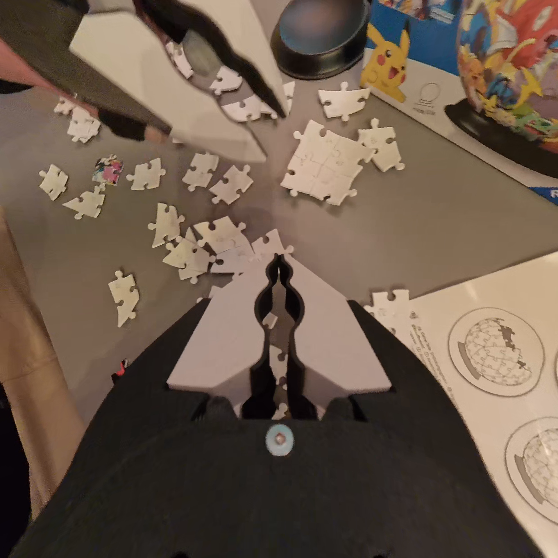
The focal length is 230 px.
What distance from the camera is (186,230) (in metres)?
0.200

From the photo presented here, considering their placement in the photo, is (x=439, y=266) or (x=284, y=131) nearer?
(x=439, y=266)

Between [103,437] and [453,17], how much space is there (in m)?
0.222

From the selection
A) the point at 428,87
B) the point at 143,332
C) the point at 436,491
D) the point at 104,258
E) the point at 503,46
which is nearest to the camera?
the point at 436,491

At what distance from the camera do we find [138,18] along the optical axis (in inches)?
3.78

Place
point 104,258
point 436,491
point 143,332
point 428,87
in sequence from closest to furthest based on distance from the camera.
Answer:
point 436,491, point 428,87, point 143,332, point 104,258

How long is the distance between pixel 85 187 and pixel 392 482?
0.310 metres

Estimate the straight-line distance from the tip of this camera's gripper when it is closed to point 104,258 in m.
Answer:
0.169

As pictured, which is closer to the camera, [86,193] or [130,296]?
[130,296]

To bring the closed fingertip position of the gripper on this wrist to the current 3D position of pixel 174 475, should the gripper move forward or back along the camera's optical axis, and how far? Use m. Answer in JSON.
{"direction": "back", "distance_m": 0.108}

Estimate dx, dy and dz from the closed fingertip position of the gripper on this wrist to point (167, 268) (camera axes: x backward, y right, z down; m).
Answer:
(-0.045, -0.094, 0.006)

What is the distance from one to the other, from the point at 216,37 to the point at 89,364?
0.242 metres

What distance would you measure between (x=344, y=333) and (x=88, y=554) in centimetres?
7.2

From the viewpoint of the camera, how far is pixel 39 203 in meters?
0.238

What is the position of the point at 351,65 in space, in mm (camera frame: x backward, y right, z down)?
(-195, 60, -178)

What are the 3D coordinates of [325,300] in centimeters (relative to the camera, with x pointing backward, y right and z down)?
(-9.5, 1.9, 0.9)

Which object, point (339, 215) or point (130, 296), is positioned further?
point (130, 296)

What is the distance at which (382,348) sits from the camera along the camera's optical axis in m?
0.075

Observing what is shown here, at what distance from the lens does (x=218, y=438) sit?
0.050m

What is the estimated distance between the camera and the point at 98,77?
0.316ft

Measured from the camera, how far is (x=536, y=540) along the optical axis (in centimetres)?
12.3

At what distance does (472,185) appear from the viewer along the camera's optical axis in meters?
0.163

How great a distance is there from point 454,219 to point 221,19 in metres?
0.176

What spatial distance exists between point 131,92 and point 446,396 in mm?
162

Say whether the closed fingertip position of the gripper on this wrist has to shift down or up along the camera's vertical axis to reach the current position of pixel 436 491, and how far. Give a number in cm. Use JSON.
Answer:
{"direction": "down", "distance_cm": 5.4}

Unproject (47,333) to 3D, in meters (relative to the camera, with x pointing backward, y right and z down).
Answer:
(-0.228, -0.225, 0.053)

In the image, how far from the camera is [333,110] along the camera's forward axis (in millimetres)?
190
